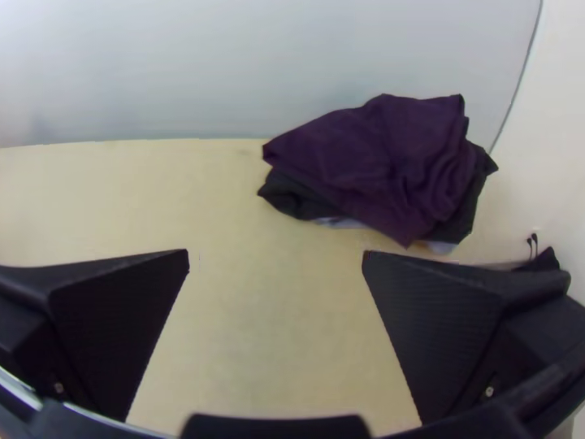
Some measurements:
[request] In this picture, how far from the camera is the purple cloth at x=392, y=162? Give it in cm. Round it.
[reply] Roughly 32 cm.
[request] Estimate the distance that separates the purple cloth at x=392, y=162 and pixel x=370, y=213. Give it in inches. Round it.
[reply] Roughly 3 in.
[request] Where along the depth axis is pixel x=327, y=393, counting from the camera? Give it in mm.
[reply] Roughly 249 mm.
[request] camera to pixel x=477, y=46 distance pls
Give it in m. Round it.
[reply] Roughly 0.40 m.
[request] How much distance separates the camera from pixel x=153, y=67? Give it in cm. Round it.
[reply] Roughly 48 cm.
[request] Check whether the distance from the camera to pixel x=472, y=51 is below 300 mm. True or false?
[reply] False.
